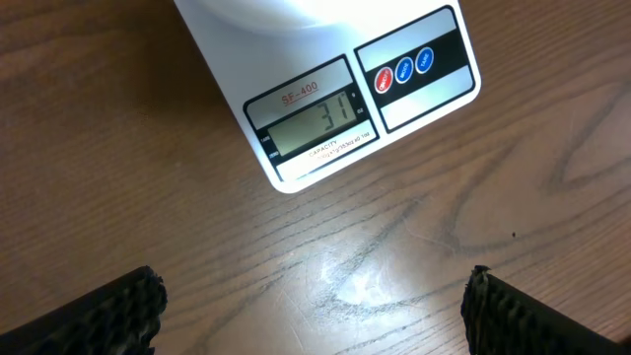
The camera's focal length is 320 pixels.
**Is the white digital scale at (x=336, y=85) sitting left or right of the fingertips?**
right

**Approach-axis distance from fingertips to the white digital scale at (x=336, y=85), please.**
123 millimetres

**For this image, determine the depth of the display at (x=329, y=114).**
192 millimetres

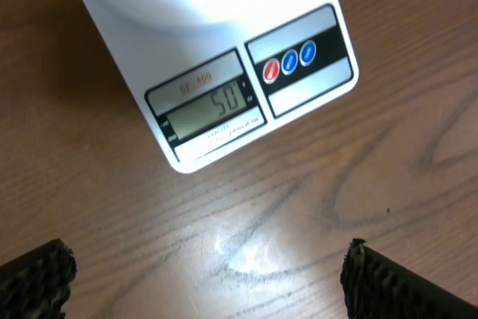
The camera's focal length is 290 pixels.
**Is the white digital scale at (x=232, y=65) sitting left or right of the fingertips?**
right

**Approach-axis distance from fingertips to the display at (x=222, y=103), please.**
118 millimetres

**For this image, determine the depth of the white digital scale at (x=232, y=65).**
187 millimetres

